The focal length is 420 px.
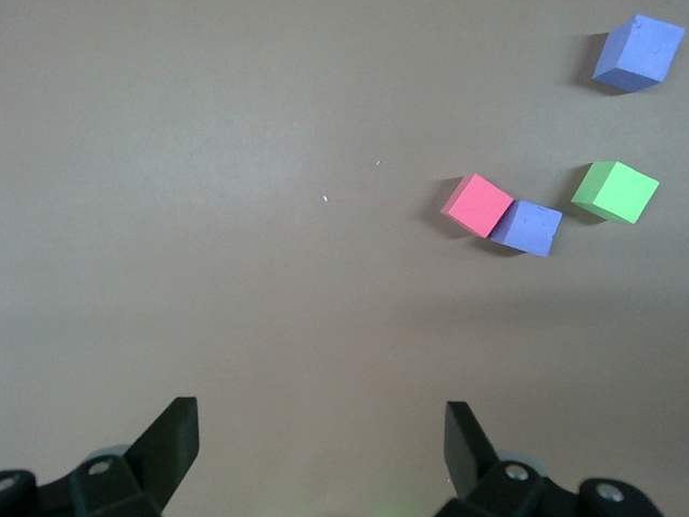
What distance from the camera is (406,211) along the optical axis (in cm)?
59.8

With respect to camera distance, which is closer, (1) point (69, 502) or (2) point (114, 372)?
(1) point (69, 502)

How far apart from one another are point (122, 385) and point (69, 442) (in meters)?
0.140

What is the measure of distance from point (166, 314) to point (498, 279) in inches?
19.61

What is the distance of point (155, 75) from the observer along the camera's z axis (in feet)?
1.932

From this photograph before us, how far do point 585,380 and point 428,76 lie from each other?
499mm

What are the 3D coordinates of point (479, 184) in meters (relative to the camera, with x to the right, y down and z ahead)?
(0.169, -0.093, 0.528)

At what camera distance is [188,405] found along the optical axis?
14.4 cm

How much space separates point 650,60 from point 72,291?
33.38 inches

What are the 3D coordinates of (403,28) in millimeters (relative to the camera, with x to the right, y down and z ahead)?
(79, -308, 564)

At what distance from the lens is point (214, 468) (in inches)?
26.54

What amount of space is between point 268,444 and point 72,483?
2.023 feet

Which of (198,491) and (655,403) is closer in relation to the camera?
(655,403)

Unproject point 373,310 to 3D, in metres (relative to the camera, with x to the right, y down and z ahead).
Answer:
(0.043, 0.076, 0.622)

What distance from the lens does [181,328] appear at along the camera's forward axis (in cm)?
64.1

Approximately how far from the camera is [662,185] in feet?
1.892

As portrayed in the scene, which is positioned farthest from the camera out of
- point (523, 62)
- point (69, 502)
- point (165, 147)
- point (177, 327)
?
point (177, 327)

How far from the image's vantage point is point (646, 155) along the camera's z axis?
1.878 feet

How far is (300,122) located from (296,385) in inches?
15.30

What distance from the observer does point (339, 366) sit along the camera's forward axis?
63.7cm

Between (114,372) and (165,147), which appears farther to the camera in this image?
(114,372)

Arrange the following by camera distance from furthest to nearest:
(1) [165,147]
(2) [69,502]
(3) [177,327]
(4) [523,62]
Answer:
(3) [177,327], (1) [165,147], (4) [523,62], (2) [69,502]

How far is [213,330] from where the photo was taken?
63.9 cm
